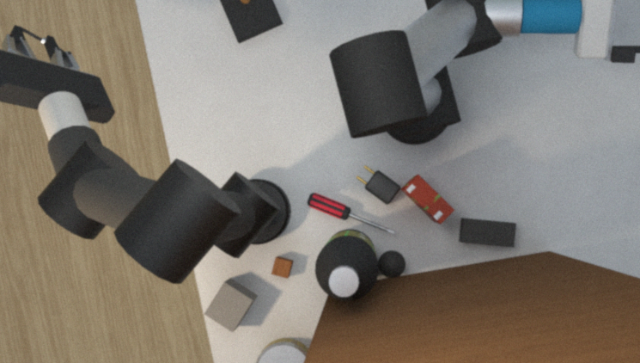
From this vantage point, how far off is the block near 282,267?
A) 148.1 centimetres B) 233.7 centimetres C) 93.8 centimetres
C
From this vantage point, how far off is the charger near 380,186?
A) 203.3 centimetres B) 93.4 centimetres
B
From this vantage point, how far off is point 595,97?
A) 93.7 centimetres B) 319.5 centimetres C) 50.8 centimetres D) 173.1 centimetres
A
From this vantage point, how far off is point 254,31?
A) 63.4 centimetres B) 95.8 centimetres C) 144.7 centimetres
B
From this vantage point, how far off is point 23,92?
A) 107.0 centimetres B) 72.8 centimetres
B
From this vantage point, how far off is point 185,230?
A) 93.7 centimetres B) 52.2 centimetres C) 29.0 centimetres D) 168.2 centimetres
B
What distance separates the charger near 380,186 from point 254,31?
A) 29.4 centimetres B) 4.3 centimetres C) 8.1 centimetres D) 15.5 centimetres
A
